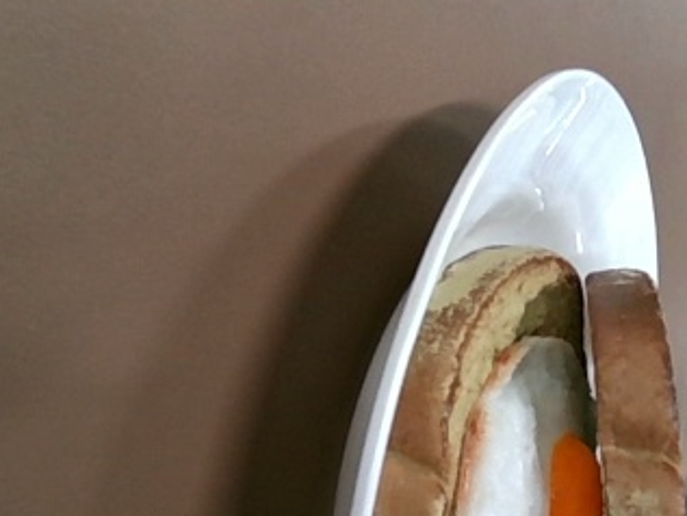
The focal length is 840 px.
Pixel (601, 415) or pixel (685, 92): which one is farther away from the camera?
pixel (685, 92)
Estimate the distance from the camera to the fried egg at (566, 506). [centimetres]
19.9
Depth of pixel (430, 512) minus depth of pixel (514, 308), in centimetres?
-3.3
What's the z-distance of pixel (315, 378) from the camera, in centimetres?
17.4
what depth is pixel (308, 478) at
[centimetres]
17.5
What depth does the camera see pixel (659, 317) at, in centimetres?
19.4
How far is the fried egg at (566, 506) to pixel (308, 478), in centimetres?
6.8
